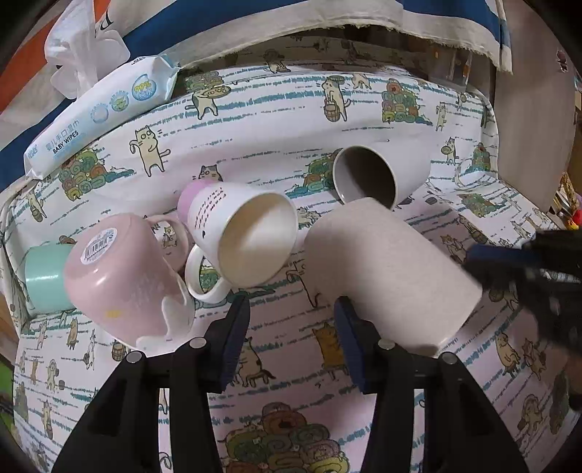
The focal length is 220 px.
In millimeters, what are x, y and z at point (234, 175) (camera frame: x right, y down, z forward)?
(-60, -74, 233)

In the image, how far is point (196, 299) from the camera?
0.551 ft

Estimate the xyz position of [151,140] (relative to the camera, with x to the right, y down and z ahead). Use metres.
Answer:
(-0.132, -0.098, 0.168)

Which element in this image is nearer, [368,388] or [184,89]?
[368,388]

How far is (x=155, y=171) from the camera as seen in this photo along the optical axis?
185 millimetres

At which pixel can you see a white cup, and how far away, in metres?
[378, 174], 0.261 metres

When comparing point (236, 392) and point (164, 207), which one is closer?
point (236, 392)

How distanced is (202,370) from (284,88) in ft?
0.77

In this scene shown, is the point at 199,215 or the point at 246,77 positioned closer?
the point at 199,215

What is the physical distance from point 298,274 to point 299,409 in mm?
112

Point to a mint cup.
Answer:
(43,276)

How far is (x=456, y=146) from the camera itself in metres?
0.29

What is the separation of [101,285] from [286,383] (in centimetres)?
13.0

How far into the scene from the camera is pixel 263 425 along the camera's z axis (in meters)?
0.11

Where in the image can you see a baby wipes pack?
(98,116)

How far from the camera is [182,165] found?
0.19 metres

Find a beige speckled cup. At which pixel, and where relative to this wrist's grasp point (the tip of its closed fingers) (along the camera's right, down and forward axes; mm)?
[393, 276], offset (52, -18, -28)

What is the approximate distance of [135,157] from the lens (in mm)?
171

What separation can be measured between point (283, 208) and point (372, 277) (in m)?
0.10

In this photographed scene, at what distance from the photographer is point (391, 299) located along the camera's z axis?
9.8cm

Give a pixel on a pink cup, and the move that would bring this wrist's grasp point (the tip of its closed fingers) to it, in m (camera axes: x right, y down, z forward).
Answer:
(123,276), offset (-0.095, -0.016, -0.030)

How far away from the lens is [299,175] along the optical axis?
0.874 feet
